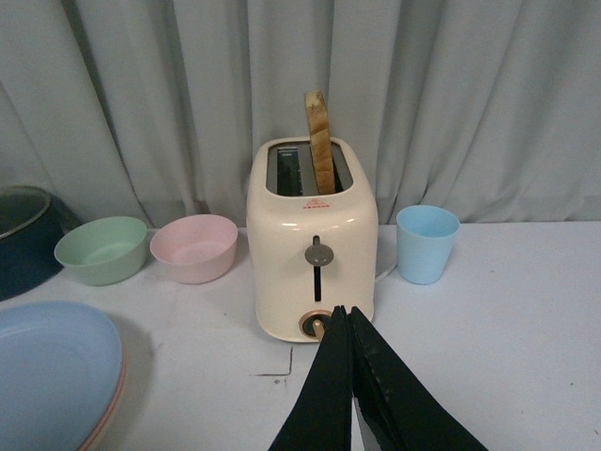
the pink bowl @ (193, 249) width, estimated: 4.4 inches.
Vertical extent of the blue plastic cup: 3.2 inches.
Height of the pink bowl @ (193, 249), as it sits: 1.6 inches.
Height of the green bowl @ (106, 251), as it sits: 1.6 inches.
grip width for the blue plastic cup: 2.6 inches.
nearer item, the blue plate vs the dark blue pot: The blue plate.
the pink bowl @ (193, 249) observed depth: 21.6 inches.
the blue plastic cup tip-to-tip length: 4.0 inches.
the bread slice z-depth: 14.1 inches.
